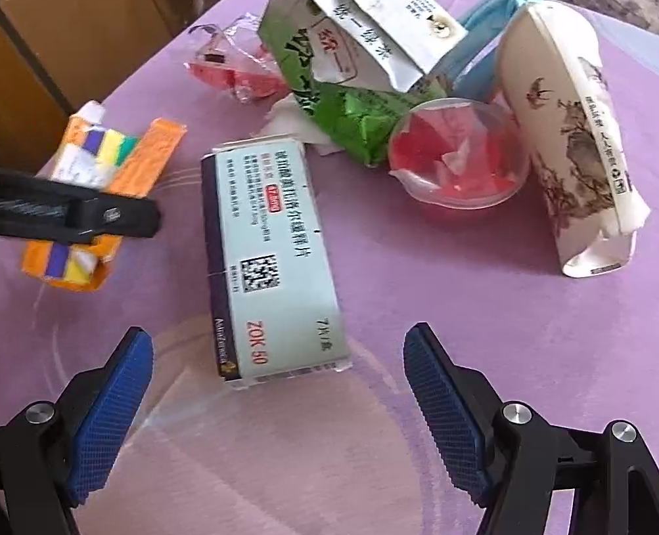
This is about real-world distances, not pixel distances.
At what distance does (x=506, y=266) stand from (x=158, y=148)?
0.600ft

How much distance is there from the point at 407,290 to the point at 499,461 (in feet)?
0.305

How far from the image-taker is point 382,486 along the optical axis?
12.6cm

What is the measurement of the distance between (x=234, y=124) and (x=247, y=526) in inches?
8.15

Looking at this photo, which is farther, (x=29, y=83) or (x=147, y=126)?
(x=29, y=83)

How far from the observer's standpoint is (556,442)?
6.8 cm

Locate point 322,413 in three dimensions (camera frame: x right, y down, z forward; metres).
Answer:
(-0.002, 0.053, 0.142)

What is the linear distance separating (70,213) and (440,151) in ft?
0.449

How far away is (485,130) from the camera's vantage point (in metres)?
0.148

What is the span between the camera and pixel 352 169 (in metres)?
0.190

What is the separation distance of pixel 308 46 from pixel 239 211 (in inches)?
2.95

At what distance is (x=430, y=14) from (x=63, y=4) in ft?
2.482

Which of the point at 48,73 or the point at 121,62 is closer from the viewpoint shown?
the point at 48,73

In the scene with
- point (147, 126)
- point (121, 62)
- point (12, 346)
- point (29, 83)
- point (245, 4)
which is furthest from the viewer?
point (121, 62)

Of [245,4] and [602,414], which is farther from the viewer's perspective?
[245,4]

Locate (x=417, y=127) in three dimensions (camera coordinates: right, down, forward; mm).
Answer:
(37, -56, 154)

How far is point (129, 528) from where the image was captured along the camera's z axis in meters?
0.127

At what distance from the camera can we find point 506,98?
14.0 centimetres

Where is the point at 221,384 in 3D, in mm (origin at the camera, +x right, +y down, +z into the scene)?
(-42, 47, 152)

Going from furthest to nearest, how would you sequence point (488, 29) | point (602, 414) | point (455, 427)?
point (488, 29) > point (602, 414) > point (455, 427)

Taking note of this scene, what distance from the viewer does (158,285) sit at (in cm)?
18.0

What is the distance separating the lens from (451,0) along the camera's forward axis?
0.253 meters

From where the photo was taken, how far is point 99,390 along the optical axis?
0.259ft
